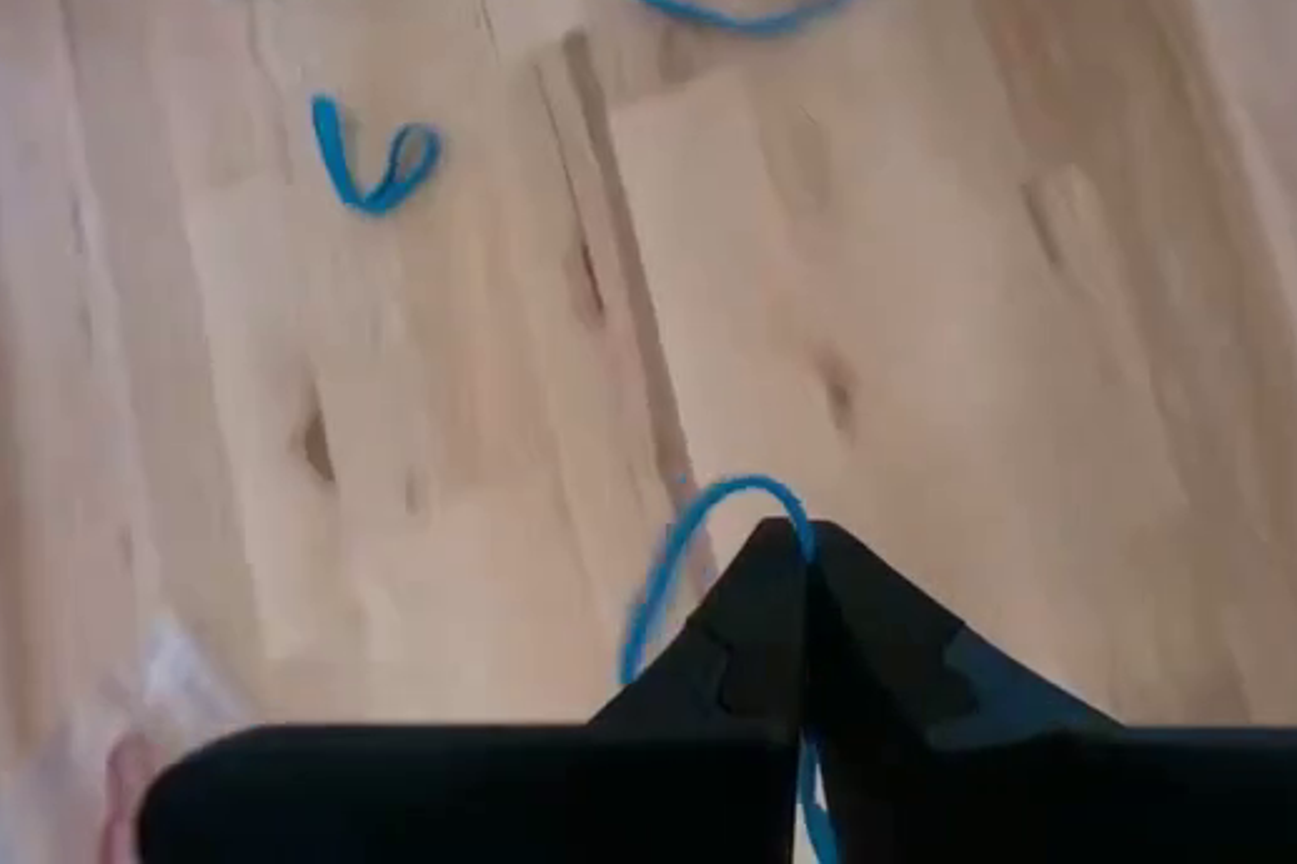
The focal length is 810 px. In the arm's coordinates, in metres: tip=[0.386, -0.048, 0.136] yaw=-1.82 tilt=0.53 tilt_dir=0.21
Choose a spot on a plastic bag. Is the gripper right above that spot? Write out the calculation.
Plastic bag: pixel (61, 817)
Spot straight below the gripper: (883, 541)
Gap right in the picture ≈ -0.312 m
Gap up in the picture ≈ -0.107 m
Picture right, in the arm's axes = (cos(yaw), sin(yaw)) = (cos(-1.82), sin(-1.82)) = (-0.247, -0.969)
Picture up, in the arm's axes = (-sin(yaw), cos(yaw)) = (0.969, -0.247)
Move = gap right × picture right + gap up × picture up = -0.312 × (-0.247, -0.969) + (-0.107) × (0.969, -0.247) = (-0.027, 0.329) m
Target = tip + move = (0.386, -0.048) + (-0.027, 0.329) = (0.359, 0.281) m
Length of the move = √((-0.027)² + 0.329²) = 0.330 m
Lined up (within 0.02 m)? 0.330 ≥ 0.02, so no
